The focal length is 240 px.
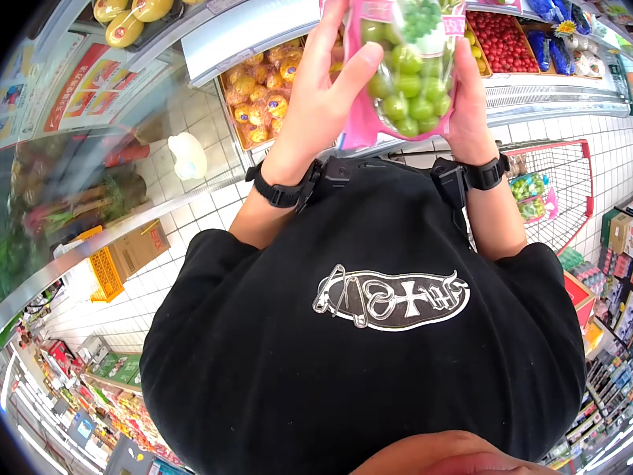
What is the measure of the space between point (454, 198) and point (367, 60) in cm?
20.1

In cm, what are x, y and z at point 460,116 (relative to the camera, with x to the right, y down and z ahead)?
(14.0, -12.2, 18.7)

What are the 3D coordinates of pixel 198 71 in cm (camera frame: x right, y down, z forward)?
(-29.9, -40.3, 44.1)

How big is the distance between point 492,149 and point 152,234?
1.968 m

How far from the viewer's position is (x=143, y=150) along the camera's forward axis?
1.388 m

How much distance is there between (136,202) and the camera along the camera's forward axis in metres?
0.905

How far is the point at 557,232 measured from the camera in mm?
645

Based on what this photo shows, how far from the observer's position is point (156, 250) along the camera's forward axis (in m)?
1.548

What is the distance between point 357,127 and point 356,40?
0.277ft

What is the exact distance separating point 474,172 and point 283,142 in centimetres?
22.0

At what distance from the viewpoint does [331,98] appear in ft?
0.488

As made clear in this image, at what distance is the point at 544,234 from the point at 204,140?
1942mm

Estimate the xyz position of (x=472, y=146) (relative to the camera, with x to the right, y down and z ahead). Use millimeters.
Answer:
(167, -100, 210)

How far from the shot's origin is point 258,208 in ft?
0.896

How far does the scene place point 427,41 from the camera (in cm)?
12.5

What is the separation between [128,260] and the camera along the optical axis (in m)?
1.270

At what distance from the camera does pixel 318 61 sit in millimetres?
155
